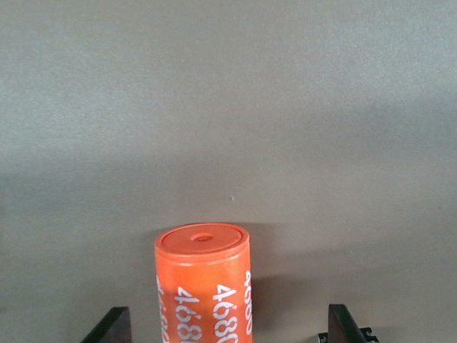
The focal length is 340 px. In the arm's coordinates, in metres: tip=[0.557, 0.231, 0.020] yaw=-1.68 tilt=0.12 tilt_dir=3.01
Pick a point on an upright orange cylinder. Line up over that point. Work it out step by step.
Upright orange cylinder: at (204, 307)
Spot straight below the gripper: (231, 313)
Error right in the image ≈ -0.011 m
Error up in the image ≈ 0.011 m
Image right, in the arm's axes = (cos(yaw), sin(yaw)) = (cos(-1.68), sin(-1.68)) = (-0.109, -0.994)
Image up, in the arm's axes = (-sin(yaw), cos(yaw)) = (0.994, -0.109)
Move = error right * image right + error up * image up = -0.011 * (-0.109, -0.994) + 0.011 * (0.994, -0.109) = (0.012, 0.010) m
Goal = tip + move = (0.557, 0.231) + (0.012, 0.010) = (0.569, 0.241) m
Length of the move = sqrt(0.012^2 + 0.010^2) = 0.016 m
Already lined up (within 0.02 m)? 0.016 < 0.02, so yes
